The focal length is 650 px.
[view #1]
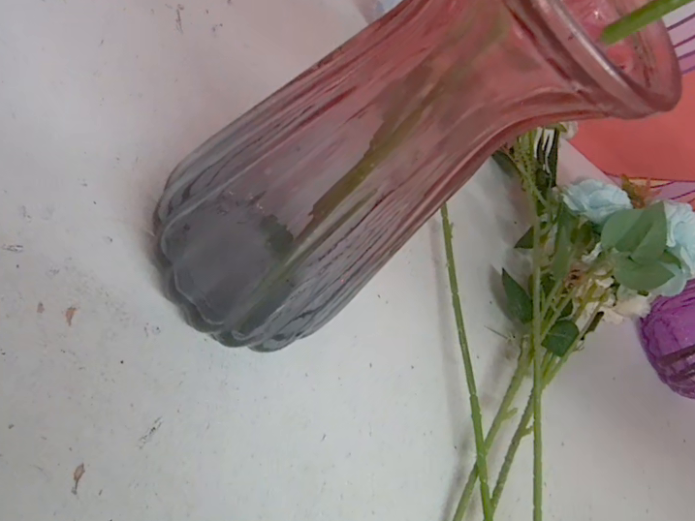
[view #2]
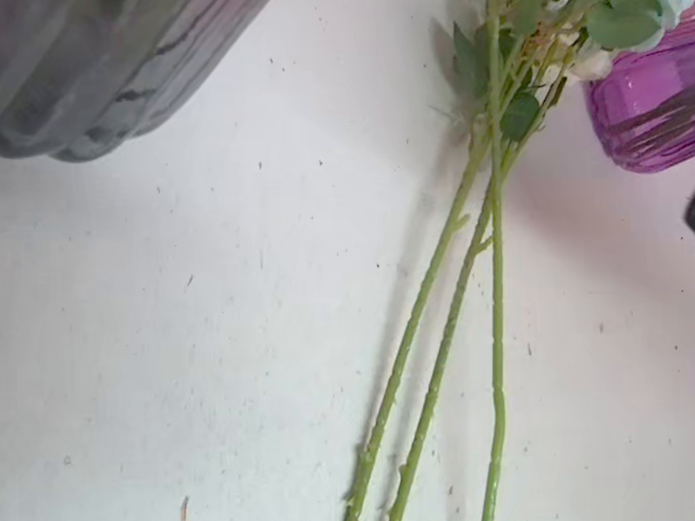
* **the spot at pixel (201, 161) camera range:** 9.5 in.
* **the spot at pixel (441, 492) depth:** 12.1 in.
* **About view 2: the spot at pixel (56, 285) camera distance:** 7.5 in.
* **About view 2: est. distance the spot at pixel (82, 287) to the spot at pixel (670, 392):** 19.8 in.
